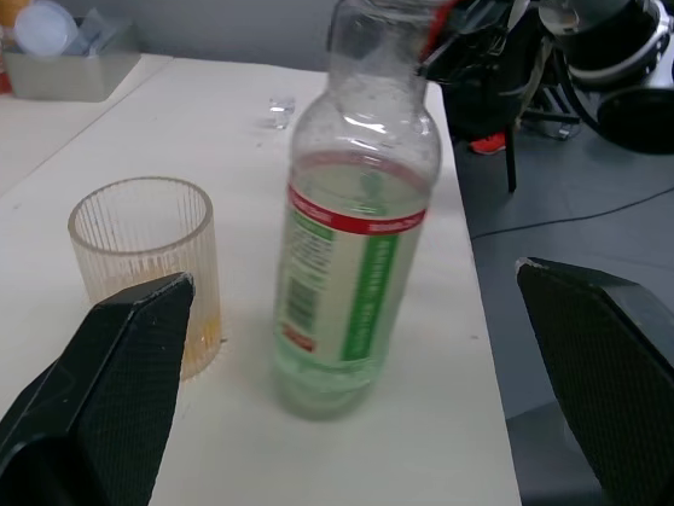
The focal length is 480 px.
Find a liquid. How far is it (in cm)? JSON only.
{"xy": [320, 383], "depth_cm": 24.4}
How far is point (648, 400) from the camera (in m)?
0.06
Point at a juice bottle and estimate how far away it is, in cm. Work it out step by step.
Pixel: (366, 141)
Edge pixels: (290, 172), (431, 187)
Size in pixels = sqrt((431 - 290)^2 + (187 - 172)^2) = 142 px
Real size: about 5.8 cm
Distance from the camera = focal length * real size / size in pixels = 480 * 5.8 / 142 = 19.6 cm
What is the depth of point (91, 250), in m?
0.21
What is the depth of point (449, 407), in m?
0.26
